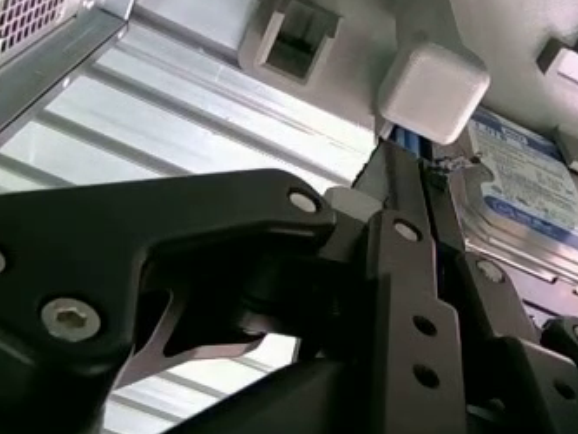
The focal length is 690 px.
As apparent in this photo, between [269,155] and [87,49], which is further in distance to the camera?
[269,155]

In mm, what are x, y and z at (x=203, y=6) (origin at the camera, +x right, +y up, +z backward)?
(-43, 108, -360)

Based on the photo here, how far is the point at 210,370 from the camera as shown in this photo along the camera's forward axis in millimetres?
491

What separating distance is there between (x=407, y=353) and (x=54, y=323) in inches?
1.62

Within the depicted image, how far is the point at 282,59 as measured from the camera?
331 mm

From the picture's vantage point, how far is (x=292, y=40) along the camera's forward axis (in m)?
0.341

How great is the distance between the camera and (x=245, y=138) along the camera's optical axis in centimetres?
39.6

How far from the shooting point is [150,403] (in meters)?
0.516

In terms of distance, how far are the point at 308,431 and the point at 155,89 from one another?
0.333 metres

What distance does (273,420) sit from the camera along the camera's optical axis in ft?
0.250

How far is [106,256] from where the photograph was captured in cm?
8.6

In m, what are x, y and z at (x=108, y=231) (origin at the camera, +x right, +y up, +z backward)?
(-0.023, -0.002, -0.090)

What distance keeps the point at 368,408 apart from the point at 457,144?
239 millimetres

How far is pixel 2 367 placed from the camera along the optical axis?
0.071 metres

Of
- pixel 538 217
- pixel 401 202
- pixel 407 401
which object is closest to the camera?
pixel 407 401

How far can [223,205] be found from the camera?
10.5 centimetres

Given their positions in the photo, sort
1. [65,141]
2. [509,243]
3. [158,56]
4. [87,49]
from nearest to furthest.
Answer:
[509,243], [87,49], [158,56], [65,141]

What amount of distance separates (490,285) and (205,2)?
28.0 centimetres

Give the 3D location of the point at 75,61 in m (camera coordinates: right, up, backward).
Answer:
(-0.091, 0.067, -0.305)

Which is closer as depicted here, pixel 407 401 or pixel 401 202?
pixel 407 401

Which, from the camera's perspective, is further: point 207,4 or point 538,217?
point 207,4

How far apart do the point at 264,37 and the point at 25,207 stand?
246 mm

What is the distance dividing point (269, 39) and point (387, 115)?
0.372ft
